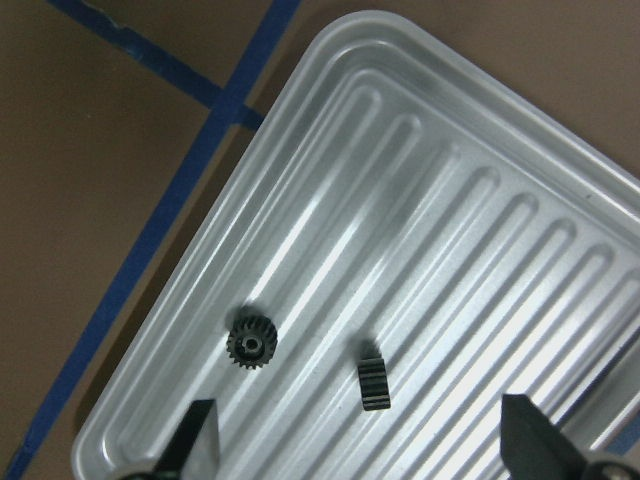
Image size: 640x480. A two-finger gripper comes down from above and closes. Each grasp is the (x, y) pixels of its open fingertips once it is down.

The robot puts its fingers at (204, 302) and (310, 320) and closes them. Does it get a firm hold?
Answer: No

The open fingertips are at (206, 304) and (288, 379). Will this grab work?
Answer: Yes

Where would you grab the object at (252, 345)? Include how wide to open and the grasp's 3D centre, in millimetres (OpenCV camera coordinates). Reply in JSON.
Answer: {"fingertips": [[210, 316], [298, 358]], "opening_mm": 44, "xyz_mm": [-32, 45, 208]}

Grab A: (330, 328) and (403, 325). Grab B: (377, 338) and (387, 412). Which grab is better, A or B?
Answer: B

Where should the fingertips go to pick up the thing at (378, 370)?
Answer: [[335, 383], [411, 371]]

